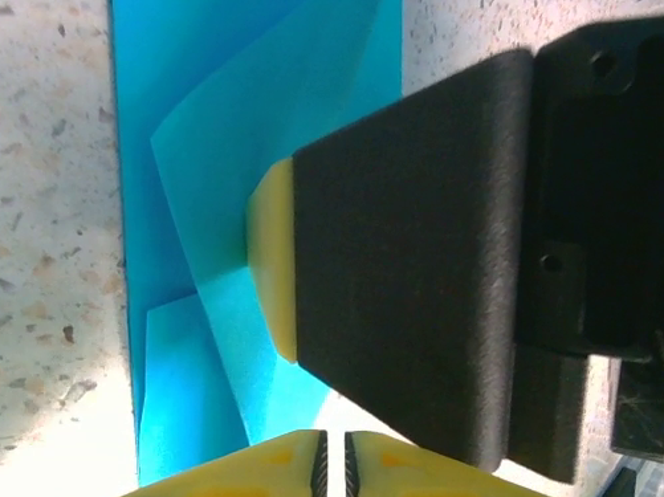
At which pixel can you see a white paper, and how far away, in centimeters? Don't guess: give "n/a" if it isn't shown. n/a
Could you estimate how far the spot at (595, 248) is from the camera (centimeters)? A rough figure will do. 7 centimetres.
Report the depth value at the paper @ (236, 108). I need it in centimeters. A rough figure will do. Don't guess: give "n/a" if it isn't shown. 12 centimetres.
